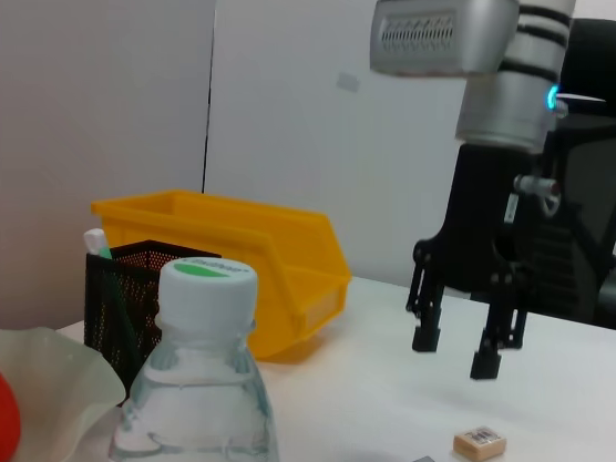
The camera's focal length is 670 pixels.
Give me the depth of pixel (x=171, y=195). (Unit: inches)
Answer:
28.5 inches
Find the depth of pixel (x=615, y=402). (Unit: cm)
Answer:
58.9 centimetres
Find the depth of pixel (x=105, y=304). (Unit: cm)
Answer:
48.1 centimetres
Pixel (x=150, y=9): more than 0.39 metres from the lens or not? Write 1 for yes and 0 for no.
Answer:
1
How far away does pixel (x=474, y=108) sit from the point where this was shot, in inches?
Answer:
15.7 inches
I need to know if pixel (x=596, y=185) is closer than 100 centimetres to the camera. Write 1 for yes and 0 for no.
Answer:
0
